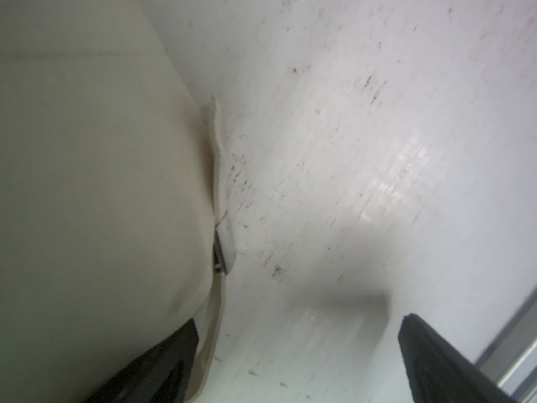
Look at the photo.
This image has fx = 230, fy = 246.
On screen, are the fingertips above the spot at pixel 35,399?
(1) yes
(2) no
1
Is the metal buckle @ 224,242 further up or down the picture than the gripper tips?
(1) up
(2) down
1
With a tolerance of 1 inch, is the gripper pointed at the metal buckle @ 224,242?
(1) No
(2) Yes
1
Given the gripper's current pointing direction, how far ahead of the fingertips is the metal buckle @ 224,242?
0.7 inches
